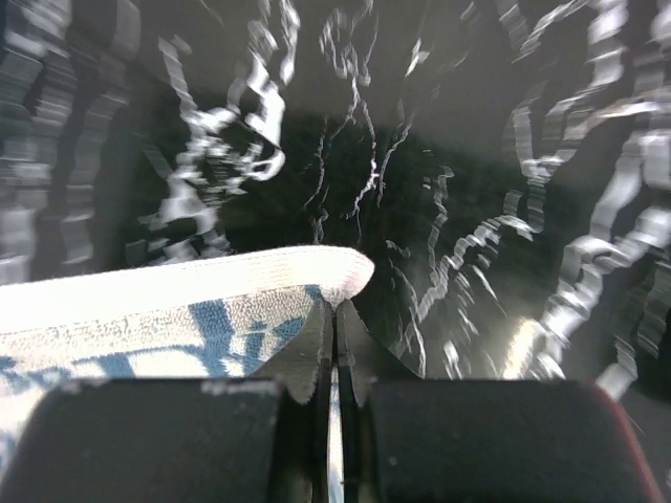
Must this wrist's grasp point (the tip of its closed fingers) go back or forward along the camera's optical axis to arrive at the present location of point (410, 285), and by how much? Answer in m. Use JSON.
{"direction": "forward", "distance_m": 0.084}

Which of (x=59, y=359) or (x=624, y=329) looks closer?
(x=59, y=359)

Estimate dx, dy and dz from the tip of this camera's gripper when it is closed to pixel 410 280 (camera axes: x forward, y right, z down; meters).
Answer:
(0.084, 0.042, -0.006)

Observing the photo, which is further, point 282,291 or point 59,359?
point 59,359

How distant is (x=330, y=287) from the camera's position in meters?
0.15

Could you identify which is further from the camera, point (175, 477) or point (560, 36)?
point (560, 36)

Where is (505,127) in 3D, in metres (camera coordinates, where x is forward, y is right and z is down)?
(0.223, 0.091, -0.070)

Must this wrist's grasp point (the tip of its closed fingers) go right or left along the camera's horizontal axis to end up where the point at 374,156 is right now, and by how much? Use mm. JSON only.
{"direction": "right", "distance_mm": 21}

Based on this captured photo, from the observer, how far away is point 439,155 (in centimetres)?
22.6

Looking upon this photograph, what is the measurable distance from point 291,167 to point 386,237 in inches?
2.59

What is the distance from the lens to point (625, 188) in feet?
0.73

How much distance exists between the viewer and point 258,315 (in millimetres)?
167

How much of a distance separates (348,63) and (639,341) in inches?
8.91

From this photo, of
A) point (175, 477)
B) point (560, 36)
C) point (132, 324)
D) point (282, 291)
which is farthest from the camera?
point (560, 36)

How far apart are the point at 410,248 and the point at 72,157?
0.20m

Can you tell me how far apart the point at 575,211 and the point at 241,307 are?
186 millimetres

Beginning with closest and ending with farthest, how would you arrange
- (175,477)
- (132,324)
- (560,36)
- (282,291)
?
1. (175,477)
2. (282,291)
3. (132,324)
4. (560,36)

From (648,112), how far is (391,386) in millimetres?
261

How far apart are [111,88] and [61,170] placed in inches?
2.18

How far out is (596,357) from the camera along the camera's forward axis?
23.4 centimetres

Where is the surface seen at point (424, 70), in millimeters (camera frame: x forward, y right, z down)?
(221, 46, -100)

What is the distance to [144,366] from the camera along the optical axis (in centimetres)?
18.6

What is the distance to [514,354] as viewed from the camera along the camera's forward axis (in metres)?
0.23

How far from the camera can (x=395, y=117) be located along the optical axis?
8.83 inches

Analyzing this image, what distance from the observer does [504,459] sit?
0.03m

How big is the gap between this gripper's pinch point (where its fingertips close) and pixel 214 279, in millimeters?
54

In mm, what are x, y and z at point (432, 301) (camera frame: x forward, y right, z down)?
(234, 53, 26)
